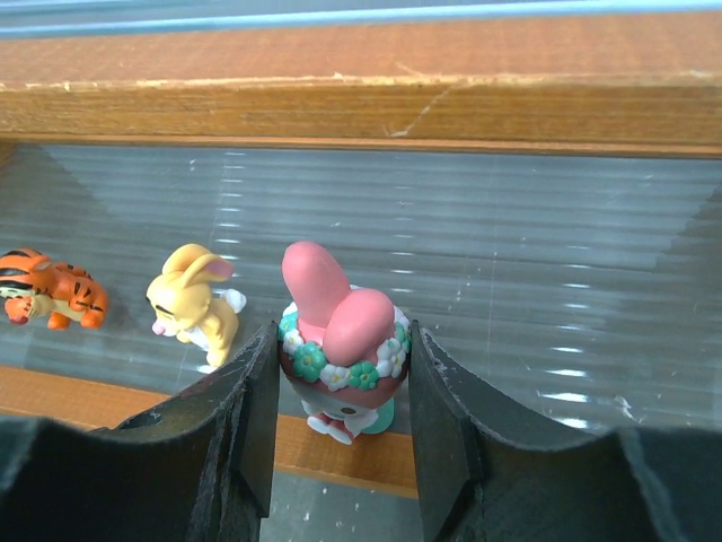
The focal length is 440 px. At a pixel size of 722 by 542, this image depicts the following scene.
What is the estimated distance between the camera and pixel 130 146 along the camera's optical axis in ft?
0.986

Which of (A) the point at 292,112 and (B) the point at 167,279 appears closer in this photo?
(A) the point at 292,112

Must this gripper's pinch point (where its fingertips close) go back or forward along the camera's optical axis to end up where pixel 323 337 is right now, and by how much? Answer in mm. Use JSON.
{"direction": "back", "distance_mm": 22}

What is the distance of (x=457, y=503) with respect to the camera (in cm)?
7.9

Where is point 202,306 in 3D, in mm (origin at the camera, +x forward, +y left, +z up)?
(173, 62, -12)

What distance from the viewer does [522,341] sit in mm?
196

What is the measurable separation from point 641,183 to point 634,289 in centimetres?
6.2

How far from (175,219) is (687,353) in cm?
26.8

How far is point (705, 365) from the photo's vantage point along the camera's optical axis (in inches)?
7.08

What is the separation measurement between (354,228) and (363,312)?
0.398 ft

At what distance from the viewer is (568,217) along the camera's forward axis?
22.2 centimetres

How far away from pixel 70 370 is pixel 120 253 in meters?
0.071

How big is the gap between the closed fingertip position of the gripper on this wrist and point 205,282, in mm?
67

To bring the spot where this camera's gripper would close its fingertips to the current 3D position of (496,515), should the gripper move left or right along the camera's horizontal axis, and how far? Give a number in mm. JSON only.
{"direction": "right", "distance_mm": 22}

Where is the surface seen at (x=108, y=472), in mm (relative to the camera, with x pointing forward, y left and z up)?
(44, 25, -20)

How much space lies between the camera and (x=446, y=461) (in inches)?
3.49

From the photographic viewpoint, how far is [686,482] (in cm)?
3.1

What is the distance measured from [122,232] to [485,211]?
0.697 feet

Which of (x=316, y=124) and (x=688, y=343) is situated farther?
(x=688, y=343)

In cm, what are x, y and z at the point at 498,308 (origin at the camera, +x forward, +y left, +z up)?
(20.5, -6.4, -1.6)

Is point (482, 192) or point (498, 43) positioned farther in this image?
point (482, 192)

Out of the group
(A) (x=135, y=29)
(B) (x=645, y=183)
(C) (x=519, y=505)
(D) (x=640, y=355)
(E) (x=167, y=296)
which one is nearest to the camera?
(C) (x=519, y=505)

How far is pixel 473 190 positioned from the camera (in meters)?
0.238

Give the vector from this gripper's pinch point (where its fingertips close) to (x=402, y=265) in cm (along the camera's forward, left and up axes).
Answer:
(7.5, -2.4, 2.5)

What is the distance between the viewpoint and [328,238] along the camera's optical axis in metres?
0.239

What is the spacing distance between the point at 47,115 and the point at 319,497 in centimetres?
16.3

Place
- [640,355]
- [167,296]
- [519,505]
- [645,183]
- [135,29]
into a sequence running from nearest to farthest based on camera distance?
[519,505], [135,29], [167,296], [640,355], [645,183]
